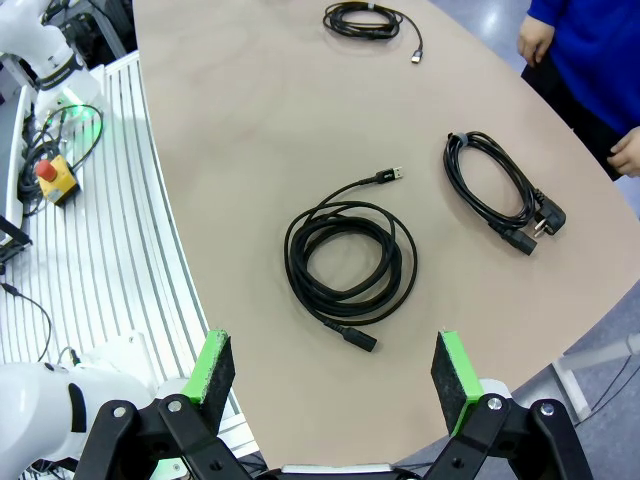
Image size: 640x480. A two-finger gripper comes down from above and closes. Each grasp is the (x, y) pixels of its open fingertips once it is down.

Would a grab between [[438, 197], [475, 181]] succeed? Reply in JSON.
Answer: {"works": true}

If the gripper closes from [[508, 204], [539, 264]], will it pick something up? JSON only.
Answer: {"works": true}

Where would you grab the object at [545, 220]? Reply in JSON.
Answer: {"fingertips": [[510, 212], [539, 252]]}

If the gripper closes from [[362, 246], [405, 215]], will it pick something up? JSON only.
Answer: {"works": true}

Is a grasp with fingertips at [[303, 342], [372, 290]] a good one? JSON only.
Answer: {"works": false, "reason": "finger_hits_object"}

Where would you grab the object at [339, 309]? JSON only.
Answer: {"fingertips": [[370, 254], [424, 248]]}

